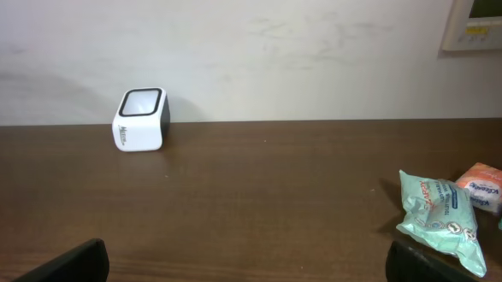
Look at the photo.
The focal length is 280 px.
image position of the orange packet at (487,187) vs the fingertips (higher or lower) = higher
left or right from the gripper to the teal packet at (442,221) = right
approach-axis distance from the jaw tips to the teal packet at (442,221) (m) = 0.16
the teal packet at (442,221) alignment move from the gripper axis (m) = 0.21 right, 0.11 down
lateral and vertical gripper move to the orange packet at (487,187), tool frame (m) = 0.31 right, 0.11 down
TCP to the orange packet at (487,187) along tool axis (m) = 0.23
